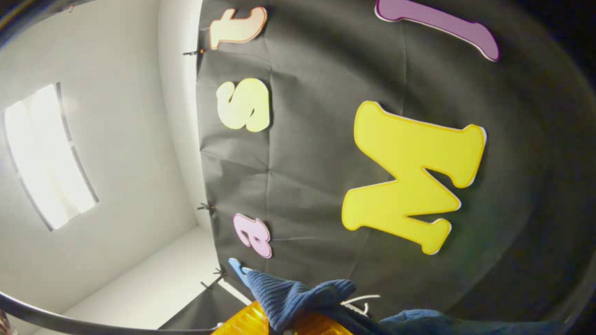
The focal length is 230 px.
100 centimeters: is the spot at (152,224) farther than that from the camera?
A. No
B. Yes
B
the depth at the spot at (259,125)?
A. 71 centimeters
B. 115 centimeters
A
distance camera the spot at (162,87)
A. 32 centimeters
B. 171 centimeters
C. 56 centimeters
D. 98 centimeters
B
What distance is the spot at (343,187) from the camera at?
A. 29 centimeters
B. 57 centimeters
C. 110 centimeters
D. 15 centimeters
B
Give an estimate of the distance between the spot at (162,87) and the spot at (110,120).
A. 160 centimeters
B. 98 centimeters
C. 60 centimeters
C
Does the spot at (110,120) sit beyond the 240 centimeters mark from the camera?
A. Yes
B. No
B
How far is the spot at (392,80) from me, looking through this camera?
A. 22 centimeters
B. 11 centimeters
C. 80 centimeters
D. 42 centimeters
D
